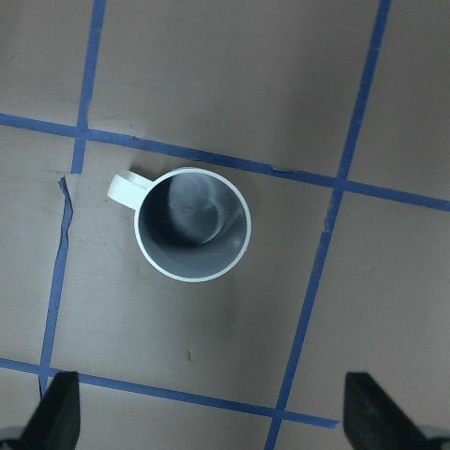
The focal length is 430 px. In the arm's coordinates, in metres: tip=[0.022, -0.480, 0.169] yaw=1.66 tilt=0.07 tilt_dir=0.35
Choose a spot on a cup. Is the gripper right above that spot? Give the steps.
Cup: pixel (192, 213)
Going straight down, the gripper lands at: (186, 248)
Offset right in the picture ≈ 0.006 m
Offset up in the picture ≈ 0.031 m
Picture right, in the arm's axes = (cos(yaw), sin(yaw)) = (cos(1.66), sin(1.66)) = (-0.089, 0.996)
Picture up, in the arm's axes = (-sin(yaw), cos(yaw)) = (-0.996, -0.089)
Move = offset right × picture right + offset up × picture up = 0.006 × (-0.089, 0.996) + 0.031 × (-0.996, -0.089) = (-0.031, 0.003) m
Goal = tip + move = (0.022, -0.480) + (-0.031, 0.003) = (-0.009, -0.477) m
Length of the move = √((-0.031)² + 0.003²) = 0.031 m
Lined up (within 0.02 m)? 0.031 ≥ 0.02, so no
